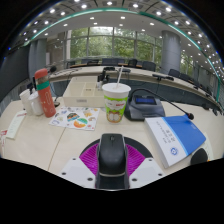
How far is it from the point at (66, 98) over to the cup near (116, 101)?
Just about 0.274 m.
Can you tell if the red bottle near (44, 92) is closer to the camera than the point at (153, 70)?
Yes.
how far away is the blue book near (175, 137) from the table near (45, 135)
Around 0.476 m.
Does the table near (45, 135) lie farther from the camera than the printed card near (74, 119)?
No.
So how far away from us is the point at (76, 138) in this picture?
Somewhere near 0.264 m.
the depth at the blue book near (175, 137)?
0.236 m.
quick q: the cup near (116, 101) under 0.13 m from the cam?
No.
